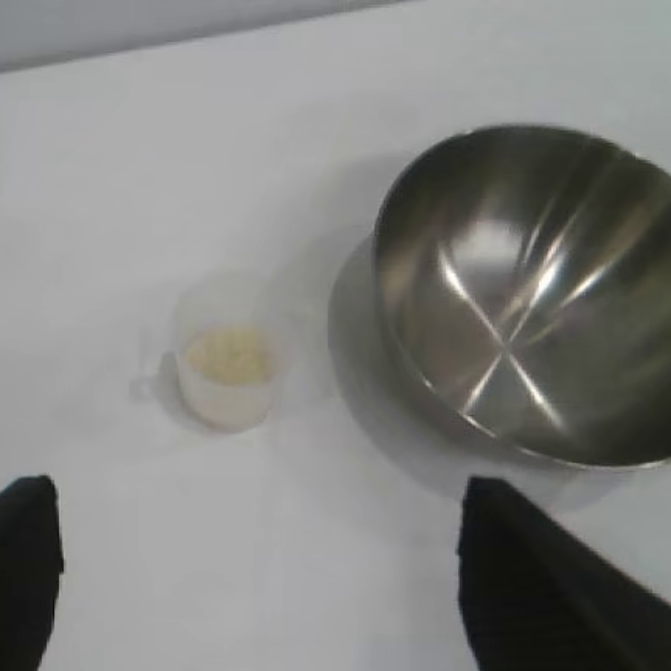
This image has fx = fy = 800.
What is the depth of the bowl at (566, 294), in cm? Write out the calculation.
Actual size ≈ 19.8 cm
Opposite edges: (562, 129), (562, 462)
Apparent size = 462 - 129 = 333 px
Distance = focal length × actual size / apparent size = 800 × 19.8 / 333 = 47.6 cm
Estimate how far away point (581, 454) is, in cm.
47.4
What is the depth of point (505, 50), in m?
0.66
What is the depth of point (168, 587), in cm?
42.4
